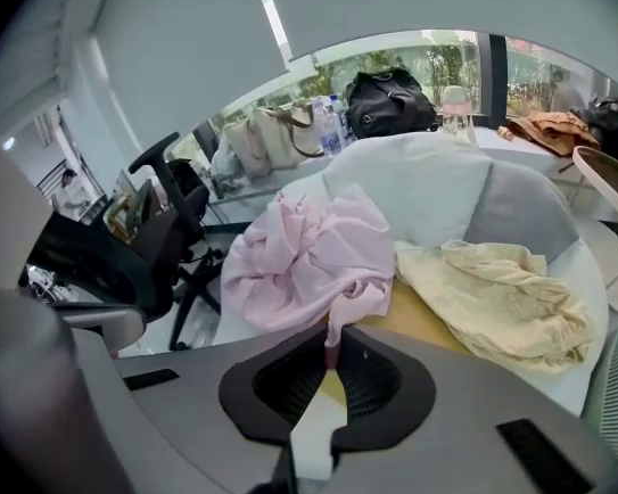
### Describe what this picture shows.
A gripper reaches toward crumpled pink and pale yellow cloth items on a light padded seat, with office chairs, bags and bottles near a window behind.

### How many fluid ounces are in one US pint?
16 fluid ounces

### Is the spot at pixel (397, 184) or is the spot at pixel (485, 241) the farther one from the camera? Return JSON.
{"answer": "spot at pixel (397, 184)"}

### From this vantage point, how far off is the crumpled pink garment near (312, 256)? Report lengths in m. Round it. Return JSON.
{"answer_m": 0.35}

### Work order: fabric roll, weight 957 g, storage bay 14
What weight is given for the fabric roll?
957 g

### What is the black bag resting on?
The ledge by the window

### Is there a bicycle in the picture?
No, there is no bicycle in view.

### Which is the closer of the two, the spot at pixel (426, 324) or the spot at pixel (282, 273)? Return JSON.
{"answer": "spot at pixel (426, 324)"}

